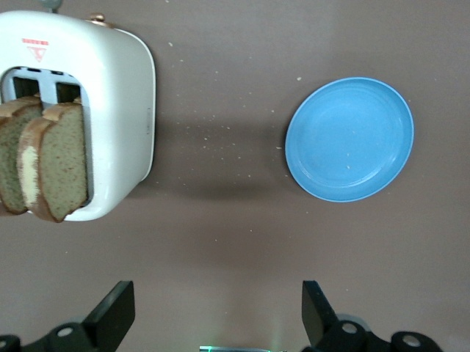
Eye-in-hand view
Someone directly in front of the camera, looking back at it, wants to face the white toaster. Should they turn right or left?
[1] right
[2] left
[1]
With the camera held level facing north, which way from centre lies the white toaster, east or west?
[1] west
[2] east
[1]
The blue plate at pixel (x=349, y=137) would end up on which side, left or right, if the picture were turned through 180°?
[1] left
[2] right
[1]
